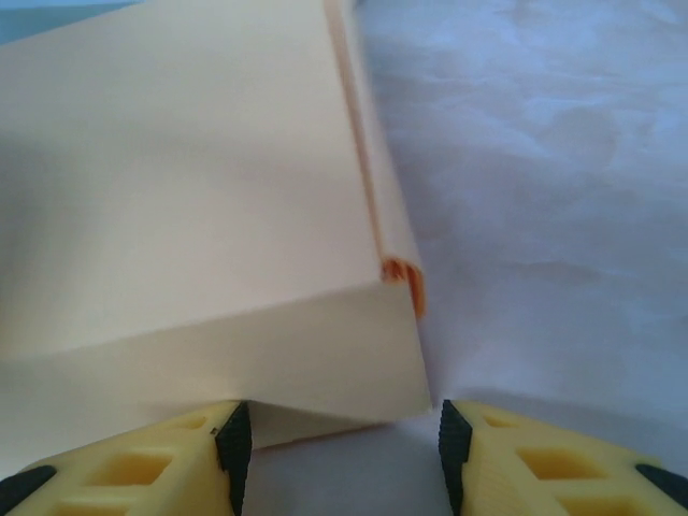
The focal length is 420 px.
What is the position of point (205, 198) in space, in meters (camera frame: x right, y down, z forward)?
(-0.030, -0.014, 0.091)

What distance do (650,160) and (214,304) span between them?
127 millimetres

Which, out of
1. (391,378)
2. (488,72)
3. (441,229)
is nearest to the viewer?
(391,378)

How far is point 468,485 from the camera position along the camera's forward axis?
7.6 centimetres

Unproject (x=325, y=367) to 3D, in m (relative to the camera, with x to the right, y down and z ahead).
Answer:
(-0.004, 0.022, 0.087)

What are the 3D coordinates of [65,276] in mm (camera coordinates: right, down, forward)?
(-59, 3, 88)

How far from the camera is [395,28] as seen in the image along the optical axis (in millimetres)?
180

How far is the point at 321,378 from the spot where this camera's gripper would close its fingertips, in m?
0.013

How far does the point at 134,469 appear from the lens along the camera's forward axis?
71mm

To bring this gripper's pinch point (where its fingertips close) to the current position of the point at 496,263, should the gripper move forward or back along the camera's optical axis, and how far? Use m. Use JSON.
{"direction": "forward", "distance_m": 0.022}

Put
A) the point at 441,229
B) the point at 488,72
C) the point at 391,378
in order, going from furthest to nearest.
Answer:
the point at 488,72, the point at 441,229, the point at 391,378

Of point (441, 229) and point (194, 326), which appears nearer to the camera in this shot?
point (194, 326)

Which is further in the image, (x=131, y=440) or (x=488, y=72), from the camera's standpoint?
(x=488, y=72)

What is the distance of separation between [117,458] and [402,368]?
0.055 meters

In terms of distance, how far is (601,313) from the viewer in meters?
0.103

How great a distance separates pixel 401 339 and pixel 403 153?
0.079m

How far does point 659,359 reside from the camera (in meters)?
0.095

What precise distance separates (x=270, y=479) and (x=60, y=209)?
80 mm

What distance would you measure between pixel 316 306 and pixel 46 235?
65 millimetres

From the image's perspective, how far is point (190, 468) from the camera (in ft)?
0.207

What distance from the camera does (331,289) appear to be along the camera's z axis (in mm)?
76

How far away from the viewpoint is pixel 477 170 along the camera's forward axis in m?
0.133

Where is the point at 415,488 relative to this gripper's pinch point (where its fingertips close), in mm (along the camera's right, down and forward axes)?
(15, 14, -2)

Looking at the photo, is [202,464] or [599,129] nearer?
[202,464]

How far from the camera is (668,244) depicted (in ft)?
0.355

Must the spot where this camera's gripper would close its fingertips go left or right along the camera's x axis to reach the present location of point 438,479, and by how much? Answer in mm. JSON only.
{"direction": "right", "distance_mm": 20}

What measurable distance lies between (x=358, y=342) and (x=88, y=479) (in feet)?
0.160
